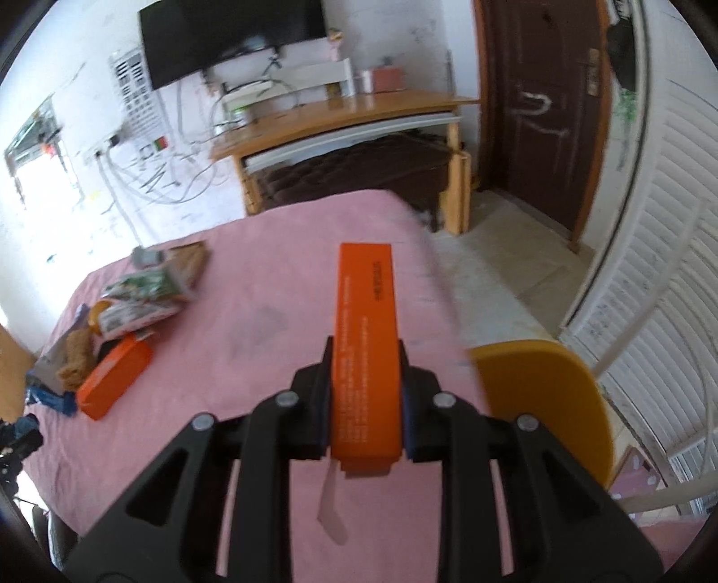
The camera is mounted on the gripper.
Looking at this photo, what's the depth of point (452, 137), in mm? 1135 mm.
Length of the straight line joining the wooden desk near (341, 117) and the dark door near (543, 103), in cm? 114.1 cm.
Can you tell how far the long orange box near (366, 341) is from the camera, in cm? 9.8 cm.
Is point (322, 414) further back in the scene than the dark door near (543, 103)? Nope.
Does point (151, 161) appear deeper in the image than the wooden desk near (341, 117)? Yep.
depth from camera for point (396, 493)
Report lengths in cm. 10.5 cm.
